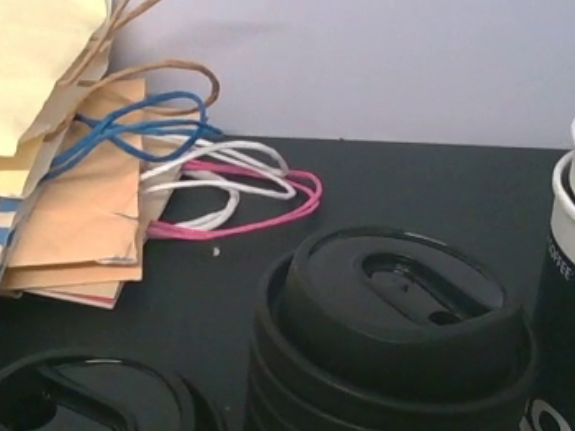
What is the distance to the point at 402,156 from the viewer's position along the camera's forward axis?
1.519 ft

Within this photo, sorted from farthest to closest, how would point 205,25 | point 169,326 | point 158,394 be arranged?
point 205,25, point 169,326, point 158,394

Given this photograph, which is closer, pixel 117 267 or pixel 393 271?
pixel 393 271

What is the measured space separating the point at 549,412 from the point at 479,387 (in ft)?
0.254

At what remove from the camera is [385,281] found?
0.198 meters

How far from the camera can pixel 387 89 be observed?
49.3 centimetres

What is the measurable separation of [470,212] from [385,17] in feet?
0.526

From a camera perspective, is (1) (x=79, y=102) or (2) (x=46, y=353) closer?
(2) (x=46, y=353)

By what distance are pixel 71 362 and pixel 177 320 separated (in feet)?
0.325

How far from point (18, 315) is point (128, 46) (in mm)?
246

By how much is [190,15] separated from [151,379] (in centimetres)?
33.0

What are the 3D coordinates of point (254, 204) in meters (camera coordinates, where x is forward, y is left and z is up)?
(0.394, 0.020, 0.007)

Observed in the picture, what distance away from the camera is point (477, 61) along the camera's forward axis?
48.0cm

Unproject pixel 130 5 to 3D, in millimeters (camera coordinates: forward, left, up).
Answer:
(468, 112, 149)

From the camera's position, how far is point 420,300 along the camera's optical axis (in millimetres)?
192

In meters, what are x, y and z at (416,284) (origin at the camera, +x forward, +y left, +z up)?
(0.200, -0.040, -0.022)

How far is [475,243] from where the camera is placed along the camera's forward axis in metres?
0.370

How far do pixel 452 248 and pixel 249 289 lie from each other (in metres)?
0.136

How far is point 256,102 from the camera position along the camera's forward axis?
1.641 feet

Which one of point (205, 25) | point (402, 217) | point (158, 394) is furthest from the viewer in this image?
point (205, 25)

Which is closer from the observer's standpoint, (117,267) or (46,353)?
(46,353)

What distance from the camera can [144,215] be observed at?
0.351 meters

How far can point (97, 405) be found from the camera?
195 millimetres
